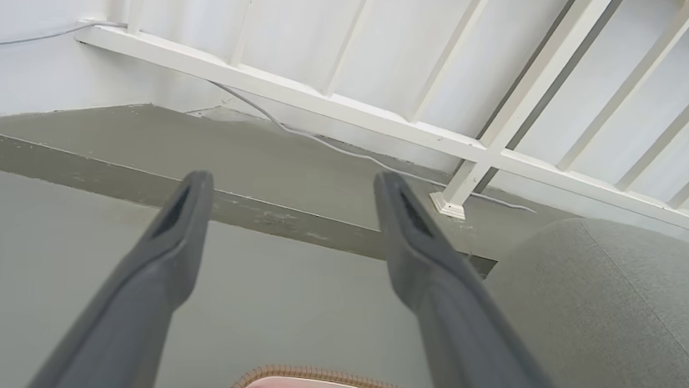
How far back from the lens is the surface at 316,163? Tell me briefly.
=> Looks like 913 mm.
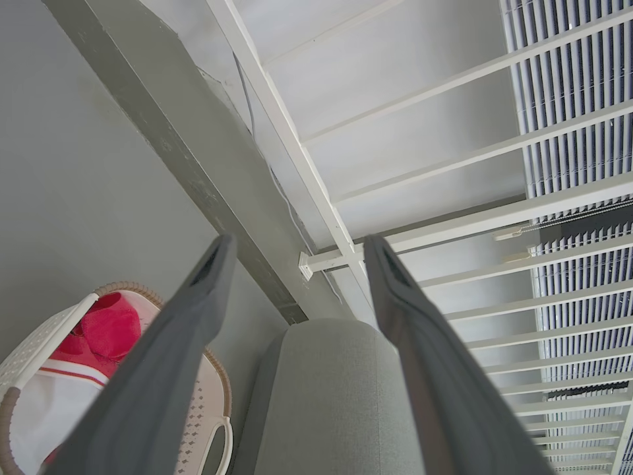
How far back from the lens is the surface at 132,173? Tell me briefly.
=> Looks like 573 mm.
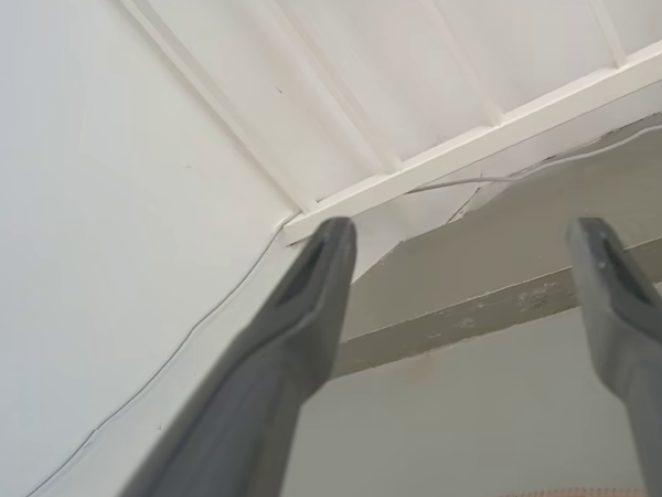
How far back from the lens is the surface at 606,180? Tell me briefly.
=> Looks like 763 mm.
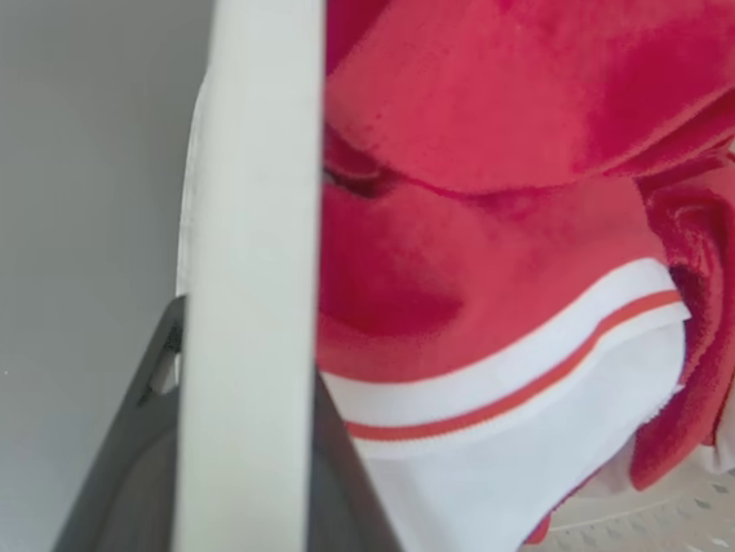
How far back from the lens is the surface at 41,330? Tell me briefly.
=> Looks like 185 mm.
